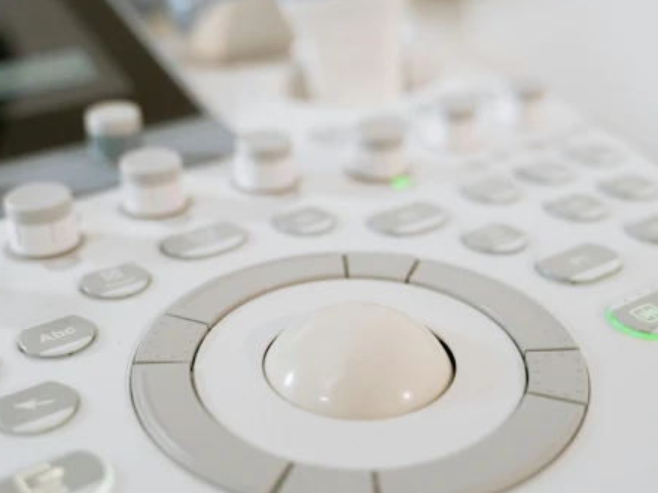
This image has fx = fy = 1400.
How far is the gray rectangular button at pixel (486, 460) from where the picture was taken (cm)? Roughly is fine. I'd say 30 cm.
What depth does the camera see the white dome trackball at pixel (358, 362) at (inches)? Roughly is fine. I'd estimate 13 in.
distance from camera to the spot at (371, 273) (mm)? It's roughly 370 mm from the lens.
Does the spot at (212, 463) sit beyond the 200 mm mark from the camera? yes
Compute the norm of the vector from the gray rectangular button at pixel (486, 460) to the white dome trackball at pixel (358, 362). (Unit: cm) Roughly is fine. 4 cm
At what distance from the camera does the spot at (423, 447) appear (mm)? The spot at (423, 447) sits about 309 mm away.
